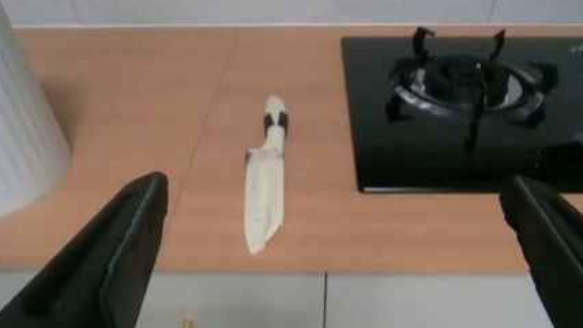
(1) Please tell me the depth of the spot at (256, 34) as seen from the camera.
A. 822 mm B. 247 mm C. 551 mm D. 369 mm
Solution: A
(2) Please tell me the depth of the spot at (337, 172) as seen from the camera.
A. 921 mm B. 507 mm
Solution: B
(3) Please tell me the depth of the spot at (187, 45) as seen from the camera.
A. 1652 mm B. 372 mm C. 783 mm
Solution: C
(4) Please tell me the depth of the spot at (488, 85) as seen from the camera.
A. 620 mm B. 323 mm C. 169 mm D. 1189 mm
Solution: A
